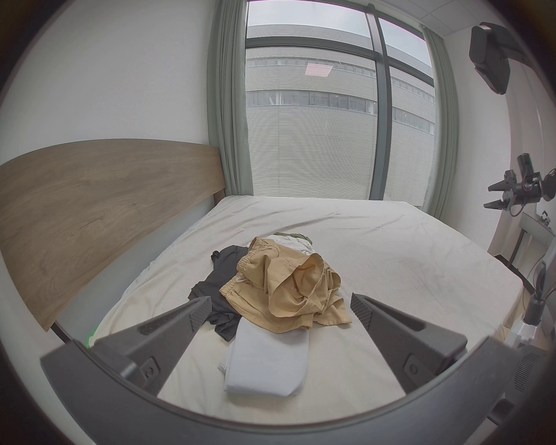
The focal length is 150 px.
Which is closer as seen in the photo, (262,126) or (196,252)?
(196,252)

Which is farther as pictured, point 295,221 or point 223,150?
point 223,150

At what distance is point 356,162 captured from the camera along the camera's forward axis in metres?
1.430

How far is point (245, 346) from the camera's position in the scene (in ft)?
0.783

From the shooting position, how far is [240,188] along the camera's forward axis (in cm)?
138.7

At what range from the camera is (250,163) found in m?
1.442

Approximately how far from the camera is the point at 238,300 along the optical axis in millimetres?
336

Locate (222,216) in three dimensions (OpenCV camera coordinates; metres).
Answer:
(-0.346, -0.036, 0.911)

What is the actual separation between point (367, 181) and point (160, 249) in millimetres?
1902

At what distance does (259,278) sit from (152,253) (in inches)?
20.31

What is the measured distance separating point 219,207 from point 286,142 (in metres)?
0.900

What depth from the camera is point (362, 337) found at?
0.268m

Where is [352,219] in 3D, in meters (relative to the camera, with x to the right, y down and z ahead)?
(0.475, -0.022, 0.899)

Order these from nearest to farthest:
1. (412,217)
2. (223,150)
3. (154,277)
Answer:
(154,277) → (412,217) → (223,150)

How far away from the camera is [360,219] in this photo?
2.949 feet

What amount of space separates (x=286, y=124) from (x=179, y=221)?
126.6 centimetres

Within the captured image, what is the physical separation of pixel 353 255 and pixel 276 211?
572 mm

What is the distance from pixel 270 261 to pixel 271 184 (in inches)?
50.07

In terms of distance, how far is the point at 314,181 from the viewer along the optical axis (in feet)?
4.977

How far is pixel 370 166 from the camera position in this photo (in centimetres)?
144.4

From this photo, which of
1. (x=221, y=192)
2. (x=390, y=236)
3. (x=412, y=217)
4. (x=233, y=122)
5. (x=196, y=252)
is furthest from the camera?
(x=221, y=192)

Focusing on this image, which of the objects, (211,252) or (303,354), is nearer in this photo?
(303,354)

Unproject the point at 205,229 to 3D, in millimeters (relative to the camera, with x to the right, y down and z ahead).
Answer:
(-388, 34, 757)
